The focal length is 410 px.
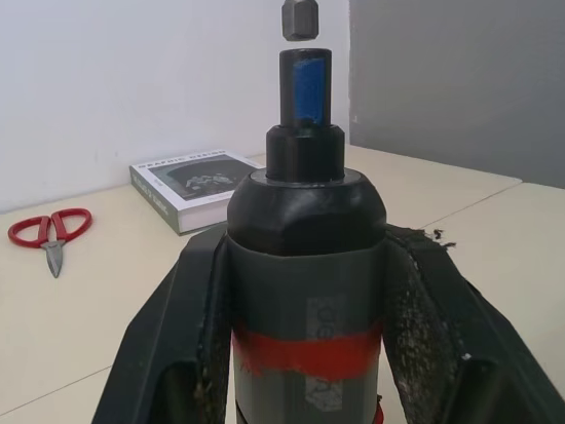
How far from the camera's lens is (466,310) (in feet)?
0.211

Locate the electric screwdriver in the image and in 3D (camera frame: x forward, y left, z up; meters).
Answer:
(305, 292), at (0.077, -0.004, -0.015)

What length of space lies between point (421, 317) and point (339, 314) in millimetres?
16

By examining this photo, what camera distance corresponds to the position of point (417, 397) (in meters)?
0.070

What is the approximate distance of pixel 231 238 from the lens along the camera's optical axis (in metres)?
0.083

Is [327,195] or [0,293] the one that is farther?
[0,293]

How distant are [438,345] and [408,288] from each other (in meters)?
0.012

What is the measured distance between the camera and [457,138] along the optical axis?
0.694m

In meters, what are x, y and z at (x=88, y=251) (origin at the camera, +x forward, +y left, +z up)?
(0.401, 0.192, -0.039)

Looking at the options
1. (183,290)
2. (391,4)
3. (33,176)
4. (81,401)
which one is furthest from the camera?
(391,4)

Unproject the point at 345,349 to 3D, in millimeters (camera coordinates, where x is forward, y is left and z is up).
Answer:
(82, -12, -27)

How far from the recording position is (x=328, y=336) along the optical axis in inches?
3.13

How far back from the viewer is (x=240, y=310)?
0.085 m

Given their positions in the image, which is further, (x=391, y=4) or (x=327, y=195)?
(x=391, y=4)

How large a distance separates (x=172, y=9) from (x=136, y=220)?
0.318 meters

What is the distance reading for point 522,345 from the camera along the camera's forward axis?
0.209ft

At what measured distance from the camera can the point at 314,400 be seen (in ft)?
0.275

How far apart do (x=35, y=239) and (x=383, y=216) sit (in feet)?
1.411
